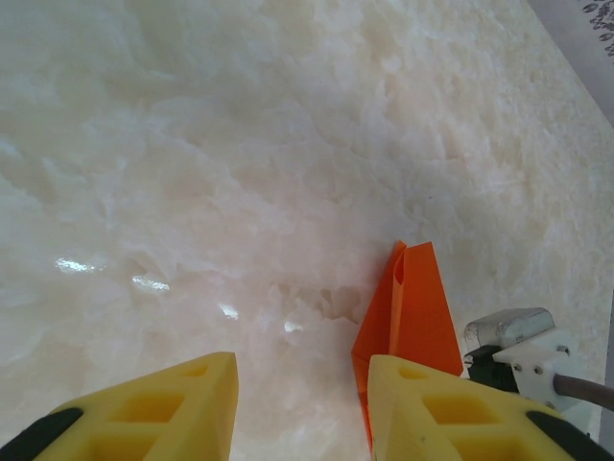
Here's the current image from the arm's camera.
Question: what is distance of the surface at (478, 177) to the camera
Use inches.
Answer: Depth: 15.5 in.

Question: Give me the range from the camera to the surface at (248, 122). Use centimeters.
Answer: About 24.2 cm from the camera.

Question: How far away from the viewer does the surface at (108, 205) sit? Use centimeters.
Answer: 19.5 cm, roughly.

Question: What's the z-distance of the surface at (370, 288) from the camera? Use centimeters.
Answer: The surface at (370, 288) sits about 30.2 cm away.

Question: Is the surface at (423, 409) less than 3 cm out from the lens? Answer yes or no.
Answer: no

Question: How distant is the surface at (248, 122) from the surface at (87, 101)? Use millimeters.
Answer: About 91 mm apart.

